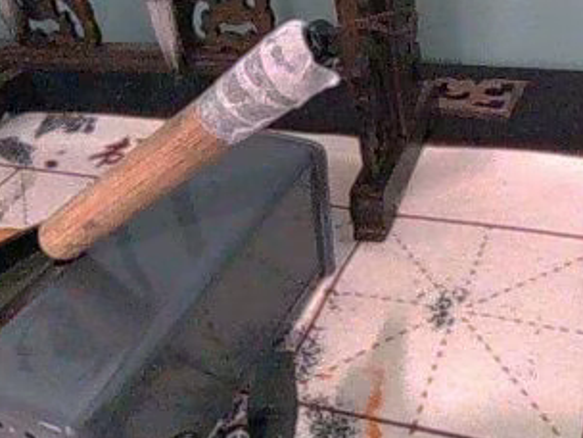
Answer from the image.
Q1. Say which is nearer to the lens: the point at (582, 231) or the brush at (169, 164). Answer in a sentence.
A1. From the camera's viewpoint, the closer of the point at (582, 231) and the brush at (169, 164) is the brush at (169, 164).

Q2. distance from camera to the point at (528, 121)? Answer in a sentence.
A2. The point at (528, 121) appears at a camera distance of 35.9 cm.

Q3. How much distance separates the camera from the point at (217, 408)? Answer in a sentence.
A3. The camera sees the point at (217, 408) at a depth of 25.0 cm.

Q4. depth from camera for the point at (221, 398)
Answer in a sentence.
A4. The depth of the point at (221, 398) is 25.1 cm.

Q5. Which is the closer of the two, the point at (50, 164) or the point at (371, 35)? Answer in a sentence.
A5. Between the point at (50, 164) and the point at (371, 35), the one that comes first in depth is the point at (371, 35).

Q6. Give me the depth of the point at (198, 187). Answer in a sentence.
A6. The distance from the camera to the point at (198, 187) is 25.7 cm.

